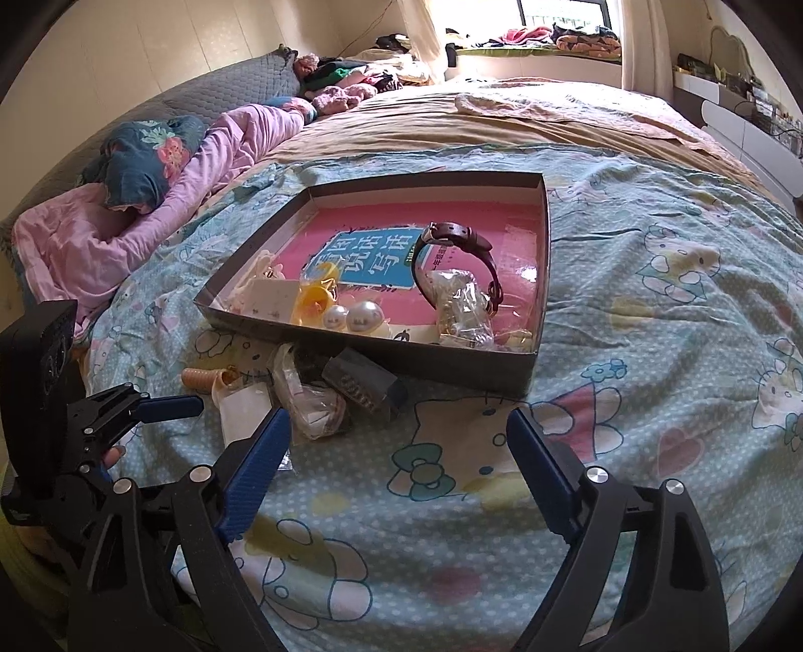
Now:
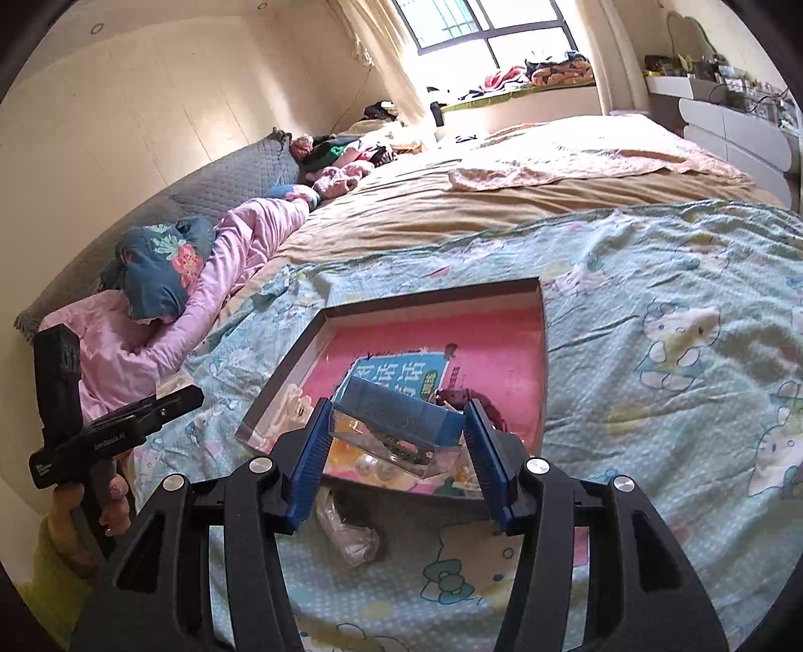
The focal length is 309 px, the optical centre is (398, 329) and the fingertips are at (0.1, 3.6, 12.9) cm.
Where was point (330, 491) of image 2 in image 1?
[291, 348]
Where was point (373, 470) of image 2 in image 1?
[343, 323]
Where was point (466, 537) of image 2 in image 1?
[450, 416]
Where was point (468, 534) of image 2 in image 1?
[452, 413]
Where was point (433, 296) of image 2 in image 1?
[427, 178]
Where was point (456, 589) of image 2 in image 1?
[433, 482]
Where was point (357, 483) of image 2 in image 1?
[323, 333]
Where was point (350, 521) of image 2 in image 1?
[312, 382]
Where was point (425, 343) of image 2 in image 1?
[414, 220]
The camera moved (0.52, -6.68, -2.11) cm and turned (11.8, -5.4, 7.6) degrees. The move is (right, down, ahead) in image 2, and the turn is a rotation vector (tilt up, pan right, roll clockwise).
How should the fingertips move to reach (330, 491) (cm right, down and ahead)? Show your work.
Same point in image 1: (291, 348)
Lens distortion: too large to triangulate
Depth by eye ≈ 21.5 cm
Right of the camera ≈ -5.3 cm
Down from the camera ≈ 12.7 cm
From the fingertips = (right, down, depth) − fingertips = (-5.3, 12.7, 21.5) − (0.1, 3.6, 12.9) = (-5.4, 9.1, 8.6) cm
Between the fingers? no
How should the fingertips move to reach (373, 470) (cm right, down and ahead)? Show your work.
Same point in image 1: (343, 323)
Lens distortion: too large to triangulate
Depth by eye ≈ 21.4 cm
Right of the camera ≈ -1.9 cm
Down from the camera ≈ 10.6 cm
From the fingertips = (right, down, depth) − fingertips = (-1.9, 10.6, 21.4) − (0.1, 3.6, 12.9) = (-2.0, 7.0, 8.5) cm
Between the fingers? no
